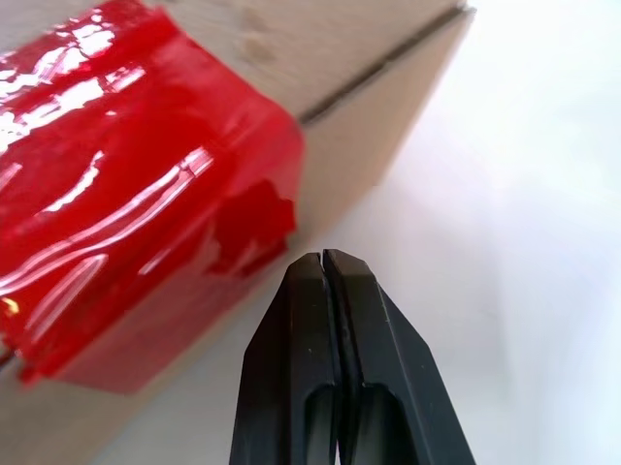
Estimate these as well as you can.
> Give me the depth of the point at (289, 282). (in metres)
0.073 metres
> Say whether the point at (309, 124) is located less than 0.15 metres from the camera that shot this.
yes
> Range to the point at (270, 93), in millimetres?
63 millimetres
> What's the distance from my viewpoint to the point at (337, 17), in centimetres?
7.3 centimetres
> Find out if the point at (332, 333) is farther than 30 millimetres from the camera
yes
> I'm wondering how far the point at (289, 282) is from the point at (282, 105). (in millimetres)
32 millimetres
